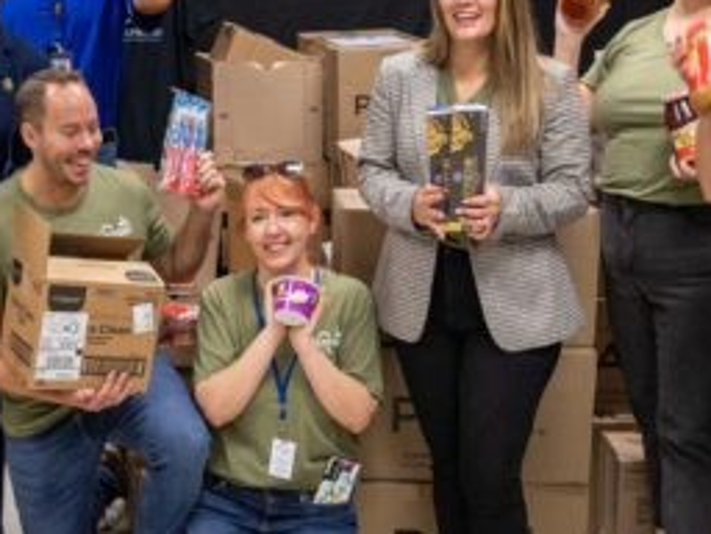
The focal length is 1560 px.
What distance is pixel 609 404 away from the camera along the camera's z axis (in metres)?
4.14

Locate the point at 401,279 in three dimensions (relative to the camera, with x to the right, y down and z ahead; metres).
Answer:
(0.08, 0.02, 2.92)

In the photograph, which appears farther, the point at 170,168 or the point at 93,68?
the point at 93,68

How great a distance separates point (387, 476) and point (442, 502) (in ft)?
0.87

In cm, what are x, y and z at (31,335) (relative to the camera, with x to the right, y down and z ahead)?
(-59, 12, 282)

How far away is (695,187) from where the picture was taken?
3.06 metres

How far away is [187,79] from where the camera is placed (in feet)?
15.6

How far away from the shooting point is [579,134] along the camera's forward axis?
2.96 meters

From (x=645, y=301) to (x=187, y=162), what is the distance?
0.98m

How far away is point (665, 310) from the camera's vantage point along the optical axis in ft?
10.3

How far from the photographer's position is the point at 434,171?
2853 mm

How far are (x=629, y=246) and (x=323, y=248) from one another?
67 centimetres

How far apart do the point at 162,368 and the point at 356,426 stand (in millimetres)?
481

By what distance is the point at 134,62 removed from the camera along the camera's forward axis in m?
4.50

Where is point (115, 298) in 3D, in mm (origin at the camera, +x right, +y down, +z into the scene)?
(-434, 58, 2800)

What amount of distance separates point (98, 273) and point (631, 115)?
110 centimetres

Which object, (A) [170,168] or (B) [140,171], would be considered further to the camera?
(B) [140,171]

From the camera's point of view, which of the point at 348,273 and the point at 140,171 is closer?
the point at 348,273

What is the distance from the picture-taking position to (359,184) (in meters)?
3.03

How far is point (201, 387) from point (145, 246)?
1.14 feet

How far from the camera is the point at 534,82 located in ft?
9.61
